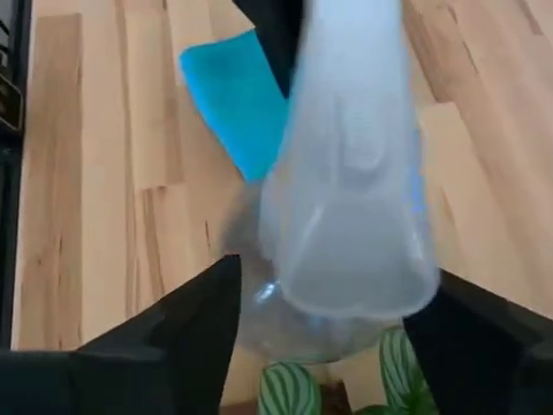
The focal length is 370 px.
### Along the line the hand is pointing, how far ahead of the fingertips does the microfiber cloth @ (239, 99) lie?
10.3 inches.

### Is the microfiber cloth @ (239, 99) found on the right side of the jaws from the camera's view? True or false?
False.

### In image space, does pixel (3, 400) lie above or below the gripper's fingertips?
Below.

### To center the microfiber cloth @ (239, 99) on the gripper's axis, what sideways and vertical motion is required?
Left 2.3 inches, up 1.2 inches.

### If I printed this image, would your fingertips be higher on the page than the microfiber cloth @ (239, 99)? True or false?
False.

